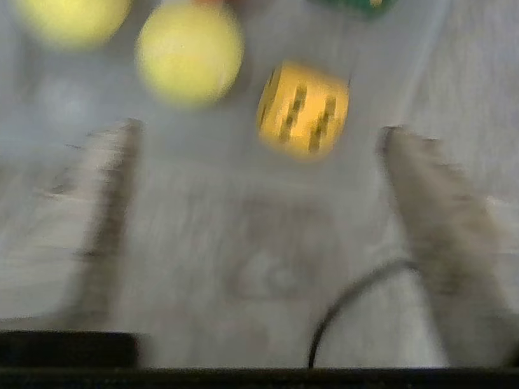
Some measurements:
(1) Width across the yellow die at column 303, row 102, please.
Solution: Best guess: 58 mm.
